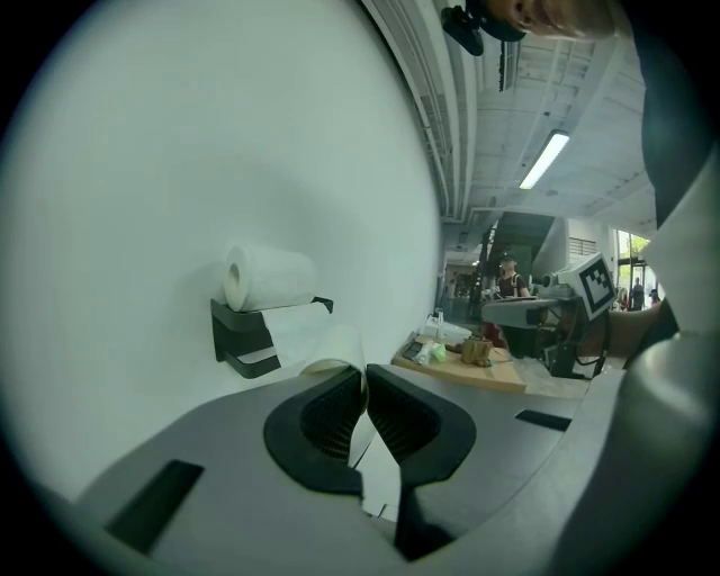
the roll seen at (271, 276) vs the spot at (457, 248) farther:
the spot at (457, 248)
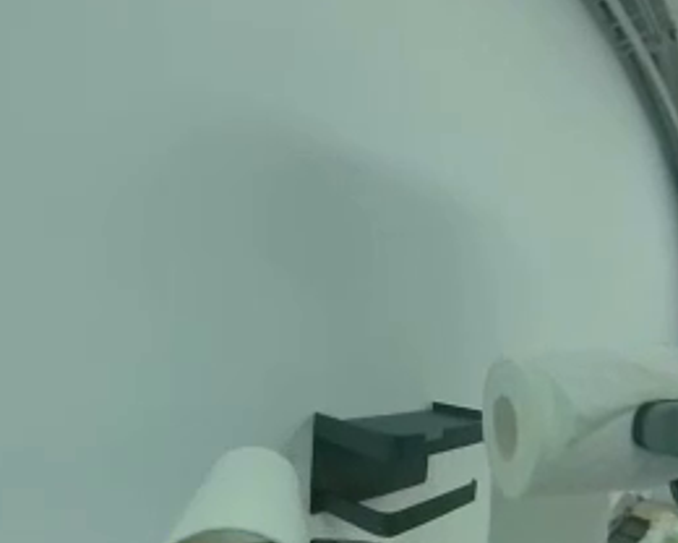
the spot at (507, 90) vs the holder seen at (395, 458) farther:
the spot at (507, 90)
